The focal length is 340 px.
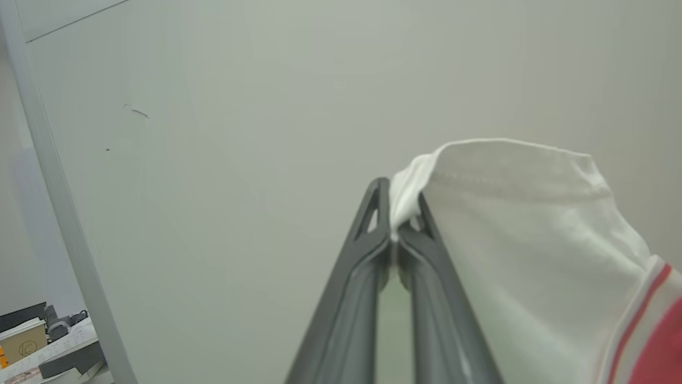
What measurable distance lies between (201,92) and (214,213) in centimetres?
14.5

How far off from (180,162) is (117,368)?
0.29 meters

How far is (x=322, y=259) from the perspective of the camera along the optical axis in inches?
16.58

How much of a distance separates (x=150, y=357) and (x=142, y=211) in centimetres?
19.0

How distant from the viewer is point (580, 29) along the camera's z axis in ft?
1.10

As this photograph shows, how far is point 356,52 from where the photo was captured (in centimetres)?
37.7

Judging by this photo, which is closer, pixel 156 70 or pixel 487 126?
pixel 487 126

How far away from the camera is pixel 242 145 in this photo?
1.362 feet

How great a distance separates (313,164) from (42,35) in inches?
15.99

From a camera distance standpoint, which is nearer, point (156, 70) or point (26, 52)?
point (156, 70)

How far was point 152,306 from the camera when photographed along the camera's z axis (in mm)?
460

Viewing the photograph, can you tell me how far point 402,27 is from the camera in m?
0.36

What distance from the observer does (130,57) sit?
42.0cm

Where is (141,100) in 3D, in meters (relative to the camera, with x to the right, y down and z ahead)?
(-0.239, -0.111, 0.425)

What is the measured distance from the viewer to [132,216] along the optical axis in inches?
17.67

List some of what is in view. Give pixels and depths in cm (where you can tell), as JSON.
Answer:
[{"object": "cluttered table", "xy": [16, 373]}, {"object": "pale upright post", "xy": [49, 171]}, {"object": "plain pale wall", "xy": [281, 65], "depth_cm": 39.3}]

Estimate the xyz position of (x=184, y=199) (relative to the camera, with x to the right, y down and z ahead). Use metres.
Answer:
(-0.189, 0.008, 0.436)
